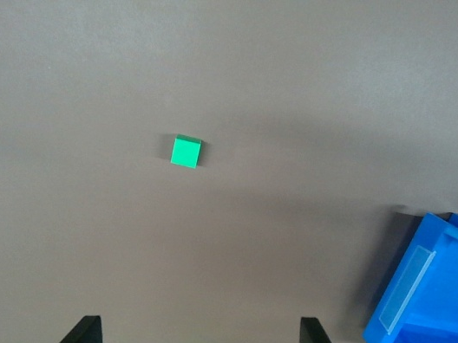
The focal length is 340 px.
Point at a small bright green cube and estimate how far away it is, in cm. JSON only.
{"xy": [186, 149], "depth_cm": 45.4}
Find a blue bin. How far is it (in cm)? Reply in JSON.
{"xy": [433, 324], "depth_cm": 61.0}
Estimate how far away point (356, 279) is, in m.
0.576
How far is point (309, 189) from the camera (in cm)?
51.2
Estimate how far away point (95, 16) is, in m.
0.418
